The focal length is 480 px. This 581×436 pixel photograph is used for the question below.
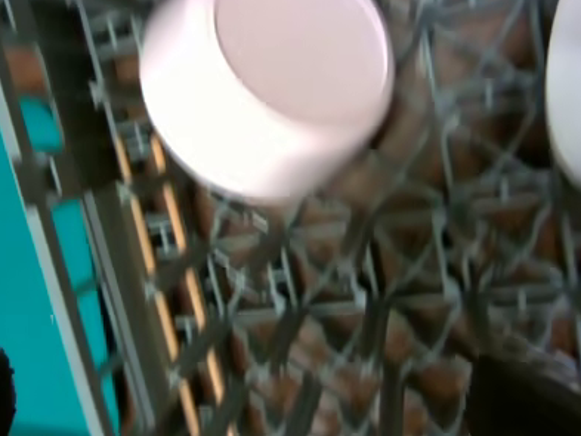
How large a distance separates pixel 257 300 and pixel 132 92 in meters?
0.167

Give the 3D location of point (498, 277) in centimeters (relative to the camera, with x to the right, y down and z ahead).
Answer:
(11.8, 3.4, 29.0)

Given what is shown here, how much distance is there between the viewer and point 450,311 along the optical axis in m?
0.301

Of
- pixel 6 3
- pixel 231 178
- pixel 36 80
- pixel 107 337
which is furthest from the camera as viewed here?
pixel 107 337

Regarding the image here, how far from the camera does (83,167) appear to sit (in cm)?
28.4

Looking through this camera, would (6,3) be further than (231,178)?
Yes

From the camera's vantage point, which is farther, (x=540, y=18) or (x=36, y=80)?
(x=36, y=80)

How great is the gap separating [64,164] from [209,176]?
115mm

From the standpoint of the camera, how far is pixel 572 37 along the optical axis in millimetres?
166

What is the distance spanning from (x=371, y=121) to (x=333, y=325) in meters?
0.159

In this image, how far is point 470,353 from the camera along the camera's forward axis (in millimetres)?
304

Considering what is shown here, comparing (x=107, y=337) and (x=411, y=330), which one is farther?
(x=107, y=337)

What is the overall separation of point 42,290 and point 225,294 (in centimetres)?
16.8

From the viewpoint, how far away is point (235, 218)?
316mm

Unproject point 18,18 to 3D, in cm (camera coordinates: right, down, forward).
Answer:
(-15.2, -11.1, 24.8)

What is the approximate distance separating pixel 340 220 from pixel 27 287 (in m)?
0.270

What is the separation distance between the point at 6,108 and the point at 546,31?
0.911ft

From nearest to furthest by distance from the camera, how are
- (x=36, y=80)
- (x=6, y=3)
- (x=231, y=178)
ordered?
(x=231, y=178) → (x=6, y=3) → (x=36, y=80)

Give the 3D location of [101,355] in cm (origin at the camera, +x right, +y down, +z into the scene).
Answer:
(-15.4, 11.2, 38.0)

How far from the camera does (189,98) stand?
0.185 metres

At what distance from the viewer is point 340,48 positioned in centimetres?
20.2

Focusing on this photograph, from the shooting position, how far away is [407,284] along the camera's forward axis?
1.001ft

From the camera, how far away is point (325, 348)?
328mm
